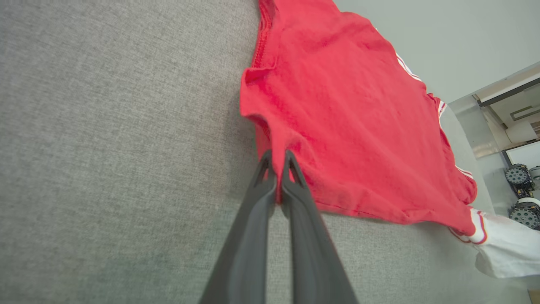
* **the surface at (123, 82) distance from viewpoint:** 11.9 cm
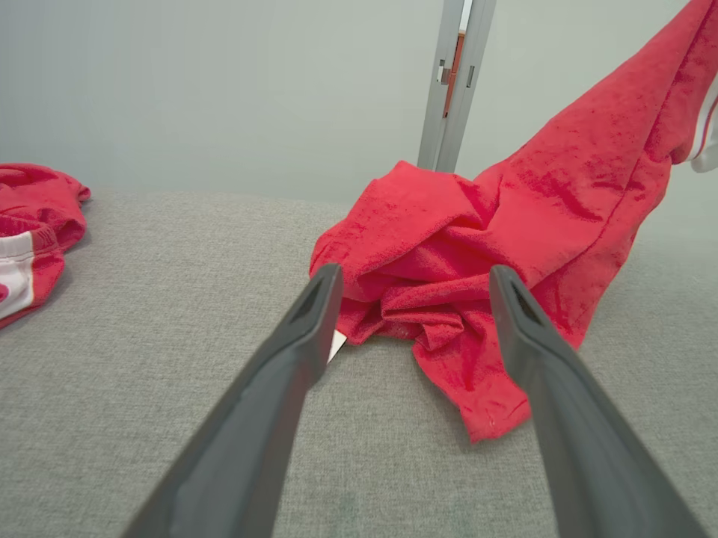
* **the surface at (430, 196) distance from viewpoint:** 21.0 cm
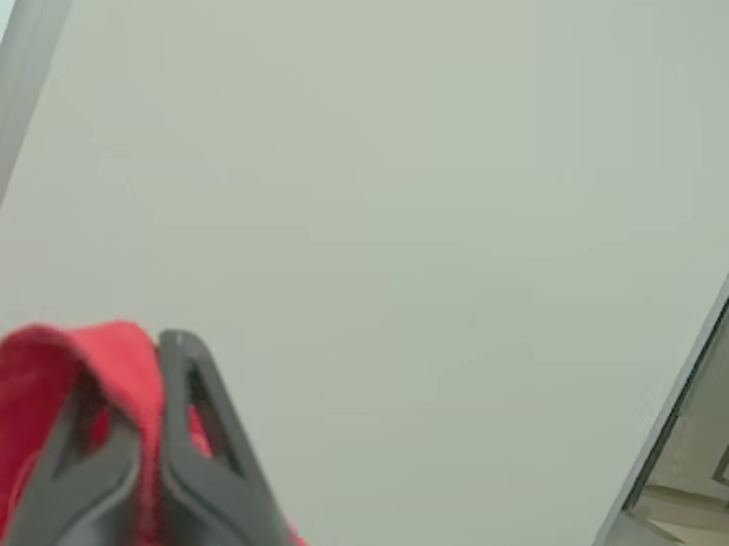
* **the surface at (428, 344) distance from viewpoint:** 86.4 cm
